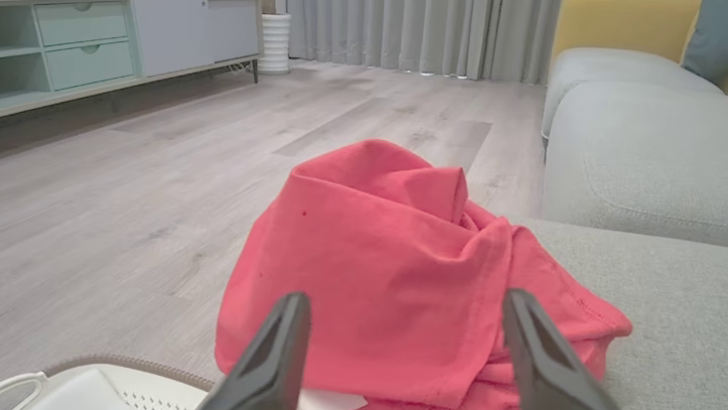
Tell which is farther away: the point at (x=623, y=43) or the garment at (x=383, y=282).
The point at (x=623, y=43), by depth.
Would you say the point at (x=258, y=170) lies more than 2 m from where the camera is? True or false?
false
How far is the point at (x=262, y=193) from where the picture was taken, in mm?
Around 1539 mm.
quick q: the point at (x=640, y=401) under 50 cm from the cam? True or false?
true
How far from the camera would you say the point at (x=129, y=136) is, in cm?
I'd estimate 204.1 cm.
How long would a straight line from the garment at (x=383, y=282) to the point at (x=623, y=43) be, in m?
Looks like 2.894 m.
